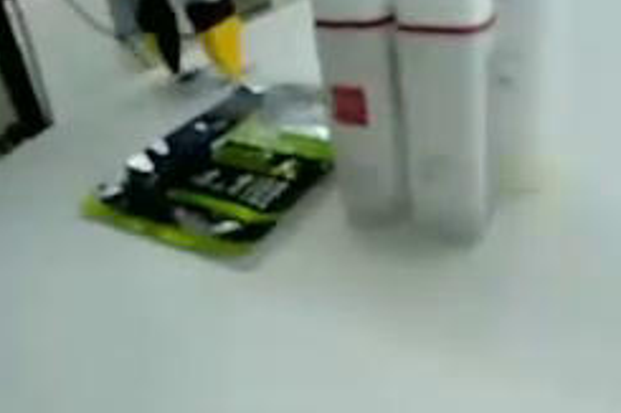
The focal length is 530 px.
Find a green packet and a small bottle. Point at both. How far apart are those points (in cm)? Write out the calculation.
Green packet: pixel (214, 186), depth ≈ 24.4 cm
Small bottle: pixel (444, 1), depth ≈ 14.2 cm
Gap across the image ≈ 10.4 cm
Depth gap = 24.4 − 14.2 = 10.2 cm
Straight-line distance = √(gap across the image² + depth gap²) = √(10.4² + 10.2²) = 14.6 cm
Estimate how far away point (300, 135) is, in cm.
27.4
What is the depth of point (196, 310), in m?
0.18
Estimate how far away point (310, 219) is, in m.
0.22
